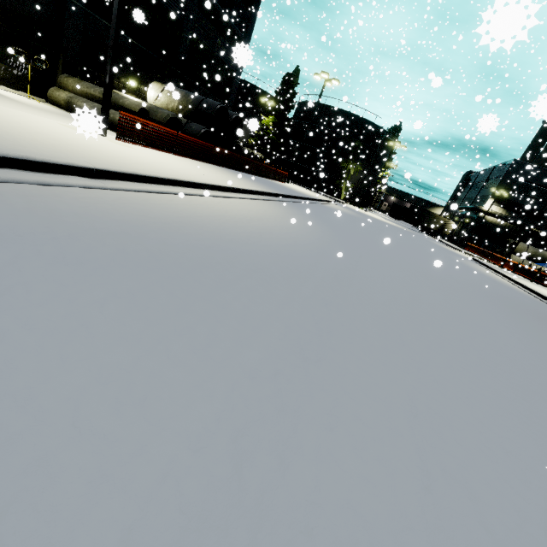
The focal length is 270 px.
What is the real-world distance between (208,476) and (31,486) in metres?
0.69

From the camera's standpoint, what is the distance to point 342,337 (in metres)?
3.06

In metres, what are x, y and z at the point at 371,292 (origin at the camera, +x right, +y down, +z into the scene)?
(1.79, 0.35, 5.01)

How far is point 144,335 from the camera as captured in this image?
199 centimetres

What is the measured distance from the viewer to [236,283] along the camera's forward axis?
3318 mm

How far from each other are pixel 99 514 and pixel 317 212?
15.0 metres

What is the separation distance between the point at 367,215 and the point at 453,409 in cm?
3352

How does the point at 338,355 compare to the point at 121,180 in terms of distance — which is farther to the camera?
the point at 121,180

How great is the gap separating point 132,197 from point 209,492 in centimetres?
501

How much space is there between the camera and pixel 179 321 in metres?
2.27

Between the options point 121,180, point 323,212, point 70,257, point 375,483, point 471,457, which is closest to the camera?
point 375,483

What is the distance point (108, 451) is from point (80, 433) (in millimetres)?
159

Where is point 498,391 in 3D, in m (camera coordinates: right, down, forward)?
(2.66, 1.39, 3.23)

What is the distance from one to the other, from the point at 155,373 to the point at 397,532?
5.15 feet

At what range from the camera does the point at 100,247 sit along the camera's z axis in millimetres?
2920

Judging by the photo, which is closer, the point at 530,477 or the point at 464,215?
the point at 530,477

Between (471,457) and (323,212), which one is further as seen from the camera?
(323,212)

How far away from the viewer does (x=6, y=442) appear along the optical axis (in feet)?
3.76

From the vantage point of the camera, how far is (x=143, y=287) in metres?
2.55

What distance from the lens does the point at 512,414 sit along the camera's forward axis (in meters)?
2.84

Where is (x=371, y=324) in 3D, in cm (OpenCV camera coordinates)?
(132, 69, 369)

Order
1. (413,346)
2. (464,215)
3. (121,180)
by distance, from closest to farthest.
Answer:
(413,346), (121,180), (464,215)

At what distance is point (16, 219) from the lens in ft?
9.32
